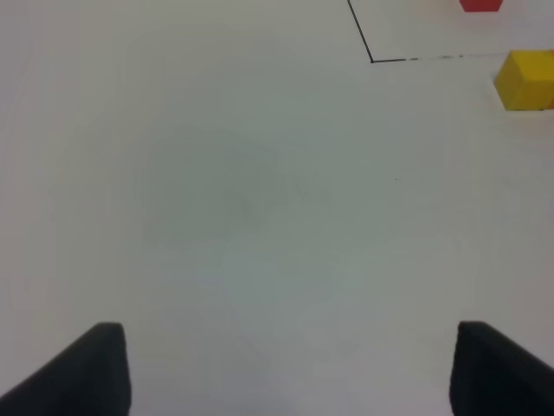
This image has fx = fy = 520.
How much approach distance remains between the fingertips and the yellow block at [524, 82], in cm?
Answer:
36.9 cm
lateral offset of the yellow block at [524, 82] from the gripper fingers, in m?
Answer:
0.211 m to the right
